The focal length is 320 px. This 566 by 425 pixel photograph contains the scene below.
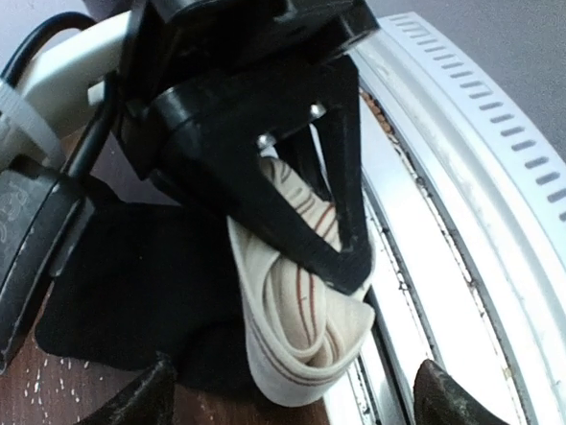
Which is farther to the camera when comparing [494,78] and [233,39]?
[494,78]

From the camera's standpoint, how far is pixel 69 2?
1.258ft

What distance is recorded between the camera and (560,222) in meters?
0.115

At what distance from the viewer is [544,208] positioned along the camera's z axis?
0.397 feet

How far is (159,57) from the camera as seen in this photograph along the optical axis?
6.0cm

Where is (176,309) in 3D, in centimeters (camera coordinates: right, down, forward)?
(-5.2, 4.7, 14.7)

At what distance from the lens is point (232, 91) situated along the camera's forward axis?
0.076 meters

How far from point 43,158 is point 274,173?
0.069m

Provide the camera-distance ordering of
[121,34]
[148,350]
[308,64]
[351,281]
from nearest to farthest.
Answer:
[121,34] → [308,64] → [351,281] → [148,350]

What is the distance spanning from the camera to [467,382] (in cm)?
10.1

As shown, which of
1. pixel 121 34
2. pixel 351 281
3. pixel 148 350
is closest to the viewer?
pixel 121 34

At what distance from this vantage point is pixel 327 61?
0.093 metres

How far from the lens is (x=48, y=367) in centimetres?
15.4

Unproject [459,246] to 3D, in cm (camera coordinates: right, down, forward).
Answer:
(7.9, 1.5, 12.9)

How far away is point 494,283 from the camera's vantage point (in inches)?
4.56

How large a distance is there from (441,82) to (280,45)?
0.496 feet

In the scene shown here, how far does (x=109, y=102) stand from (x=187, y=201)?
0.138ft

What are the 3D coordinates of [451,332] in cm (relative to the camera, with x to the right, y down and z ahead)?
(6.9, 4.9, 11.3)

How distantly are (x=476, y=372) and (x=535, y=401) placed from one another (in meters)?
0.031

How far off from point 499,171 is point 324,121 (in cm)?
10.2

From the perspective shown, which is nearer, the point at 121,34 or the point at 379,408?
the point at 121,34

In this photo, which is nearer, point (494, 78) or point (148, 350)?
point (148, 350)

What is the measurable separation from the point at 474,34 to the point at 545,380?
238mm
